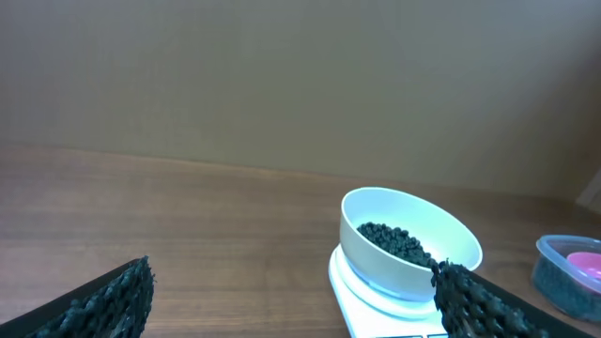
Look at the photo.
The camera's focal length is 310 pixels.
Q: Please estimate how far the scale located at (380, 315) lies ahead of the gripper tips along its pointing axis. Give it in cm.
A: 15.4 cm
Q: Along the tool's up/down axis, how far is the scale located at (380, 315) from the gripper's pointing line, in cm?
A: 21.3 cm down
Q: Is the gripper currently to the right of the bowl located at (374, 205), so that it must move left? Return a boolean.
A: False
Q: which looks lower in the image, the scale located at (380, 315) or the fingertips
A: The scale located at (380, 315)
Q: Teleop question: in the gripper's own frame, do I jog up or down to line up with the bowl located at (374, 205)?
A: Down
